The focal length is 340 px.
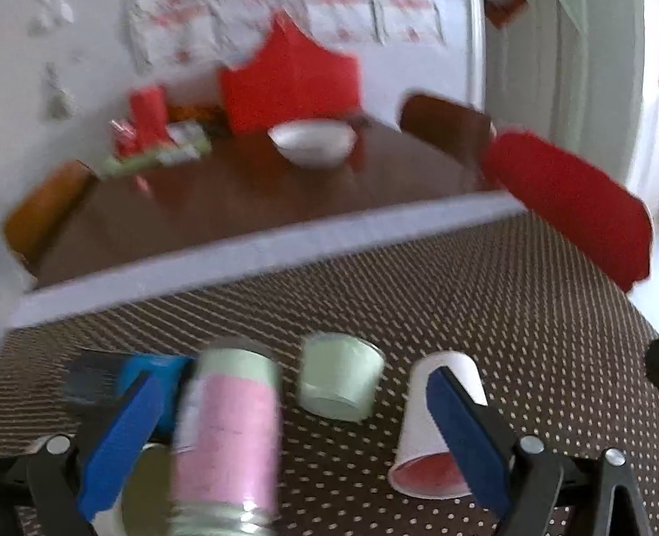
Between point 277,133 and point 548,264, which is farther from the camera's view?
point 277,133

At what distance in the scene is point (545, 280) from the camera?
376 millimetres

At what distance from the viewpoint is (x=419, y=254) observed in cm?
42.5

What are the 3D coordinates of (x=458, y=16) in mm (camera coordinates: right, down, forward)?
(550, -1007, 1029)

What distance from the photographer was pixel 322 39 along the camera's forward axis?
0.99 meters

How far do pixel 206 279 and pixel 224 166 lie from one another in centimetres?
41.1

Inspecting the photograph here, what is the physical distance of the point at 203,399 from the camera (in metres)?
0.20

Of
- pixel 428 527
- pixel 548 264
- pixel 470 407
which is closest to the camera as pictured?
pixel 470 407

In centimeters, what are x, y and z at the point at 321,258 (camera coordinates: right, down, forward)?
(-1.0, -1.2, 42.5)

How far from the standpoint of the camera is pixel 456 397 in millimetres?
97

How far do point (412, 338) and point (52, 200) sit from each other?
86.6 centimetres

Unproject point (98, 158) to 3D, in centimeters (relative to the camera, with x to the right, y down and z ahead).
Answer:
(-81.0, -40.5, 97.1)

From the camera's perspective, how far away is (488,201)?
0.54 metres

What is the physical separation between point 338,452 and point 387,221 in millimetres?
338

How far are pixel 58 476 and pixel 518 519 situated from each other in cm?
9.9

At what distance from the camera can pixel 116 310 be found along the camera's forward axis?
36.0 cm

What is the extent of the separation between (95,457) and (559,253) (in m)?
0.54

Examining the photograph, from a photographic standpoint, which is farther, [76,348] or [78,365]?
[76,348]

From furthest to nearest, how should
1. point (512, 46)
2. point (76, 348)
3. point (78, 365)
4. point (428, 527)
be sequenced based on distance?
point (512, 46) > point (76, 348) > point (78, 365) > point (428, 527)

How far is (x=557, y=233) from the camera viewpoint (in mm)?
456

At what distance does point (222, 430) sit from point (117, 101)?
1.16m

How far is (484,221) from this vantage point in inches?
19.09
